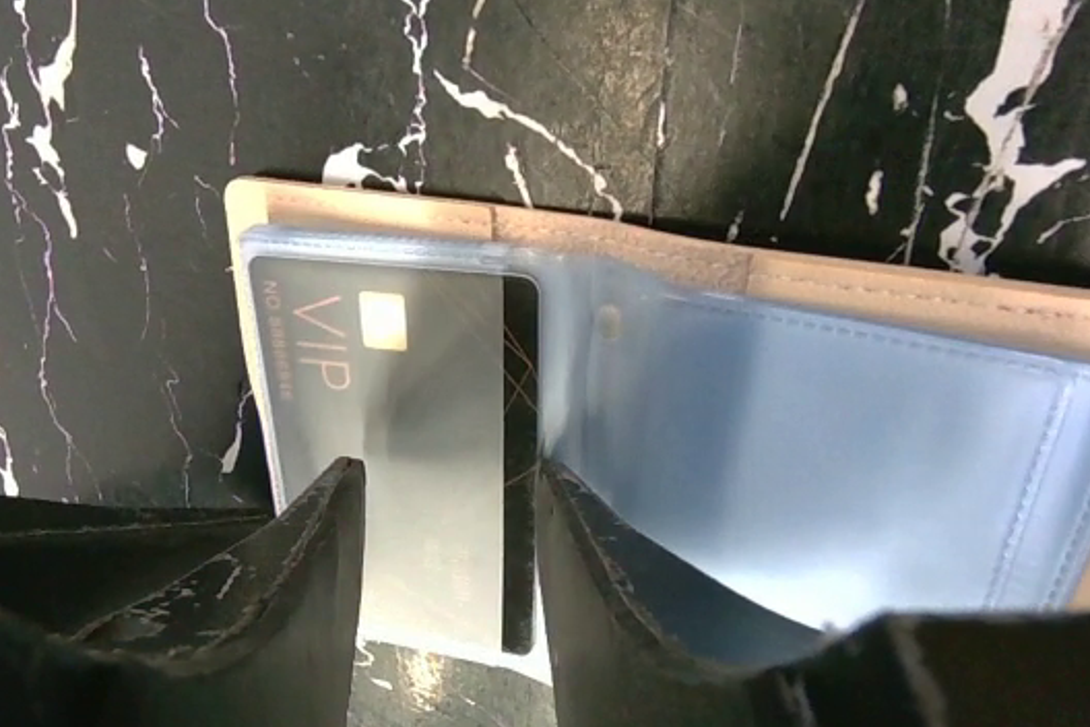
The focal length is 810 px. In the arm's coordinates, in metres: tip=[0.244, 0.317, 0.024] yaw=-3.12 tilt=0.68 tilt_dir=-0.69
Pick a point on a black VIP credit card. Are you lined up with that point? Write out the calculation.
Black VIP credit card: pixel (401, 370)
Spot straight below the gripper: (467, 472)
Error right in the image ≈ -0.013 m
Error up in the image ≈ 0.019 m
Image right, in the arm's axes = (cos(yaw), sin(yaw)) = (cos(-3.12), sin(-3.12)) = (-1.000, -0.022)
Image up, in the arm's axes = (-sin(yaw), cos(yaw)) = (0.022, -1.000)
Move = error right · image right + error up · image up = -0.013 · (-1.000, -0.022) + 0.019 · (0.022, -1.000) = (0.013, -0.019) m
Target = tip + move = (0.244, 0.317) + (0.013, -0.019) = (0.257, 0.298) m
Distance to move = √(0.013² + (-0.019)²) = 0.023 m
Lined up (within 0.02 m)? 0.023 ≥ 0.02, so no
